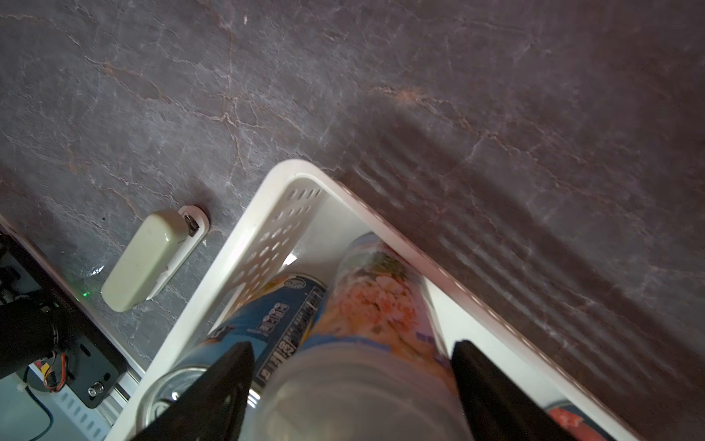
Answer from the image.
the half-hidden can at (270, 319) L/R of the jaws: left
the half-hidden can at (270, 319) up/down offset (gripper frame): down: 0.031 m
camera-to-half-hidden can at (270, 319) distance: 0.150 m
